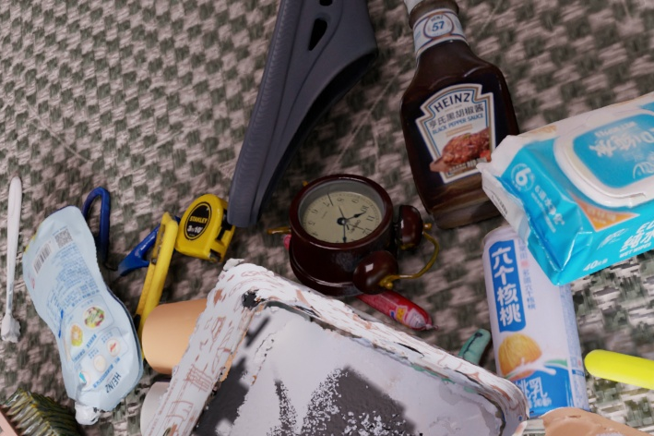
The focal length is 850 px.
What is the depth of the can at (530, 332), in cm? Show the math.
Endpoints: (505, 224), (538, 417)
Physical size: about 12.9 cm
Size in pixels = sqrt((538 - 505)^2 + (417 - 224)^2) = 196 px
Distance from the camera = focal length * physical size / size in pixels = 850 * 12.9 / 196 = 55.9 cm
